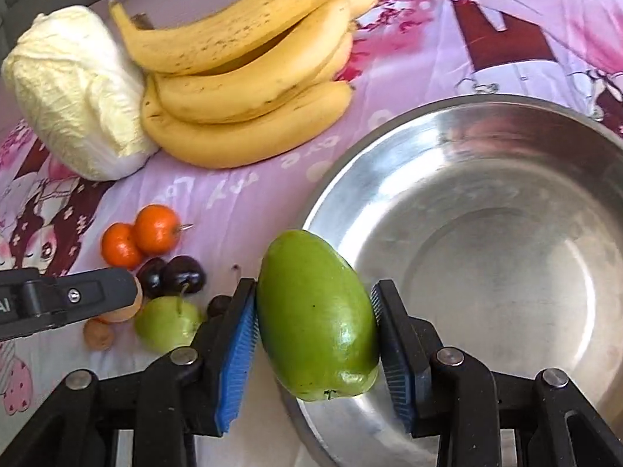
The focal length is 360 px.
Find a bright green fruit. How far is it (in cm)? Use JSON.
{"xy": [315, 328], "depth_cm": 9.5}
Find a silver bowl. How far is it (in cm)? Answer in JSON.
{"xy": [511, 132], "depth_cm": 19.8}
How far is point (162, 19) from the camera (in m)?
0.494
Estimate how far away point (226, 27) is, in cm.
22.3
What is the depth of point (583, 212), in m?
0.174
